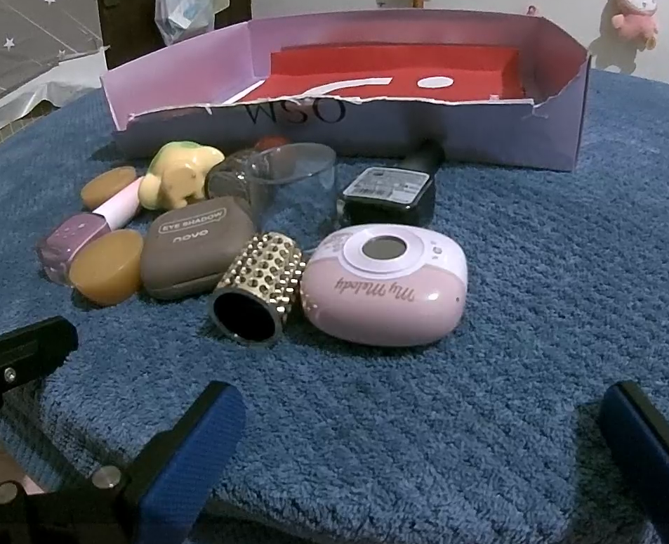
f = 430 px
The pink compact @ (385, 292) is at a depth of 12.0cm.
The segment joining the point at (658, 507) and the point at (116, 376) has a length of 16.0cm.
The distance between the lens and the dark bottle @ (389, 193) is 16.6cm.
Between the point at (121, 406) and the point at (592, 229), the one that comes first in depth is the point at (121, 406).
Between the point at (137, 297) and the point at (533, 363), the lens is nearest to the point at (533, 363).
